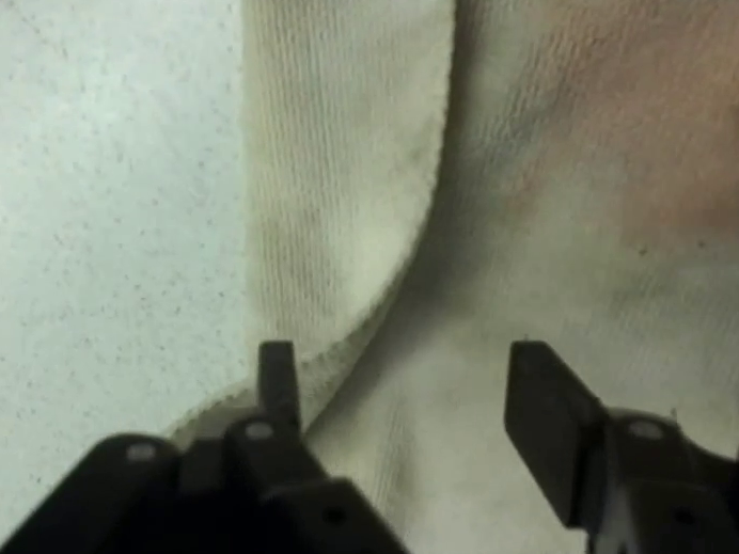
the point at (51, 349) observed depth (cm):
31.7
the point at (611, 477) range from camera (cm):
11.9
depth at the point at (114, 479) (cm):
10.6
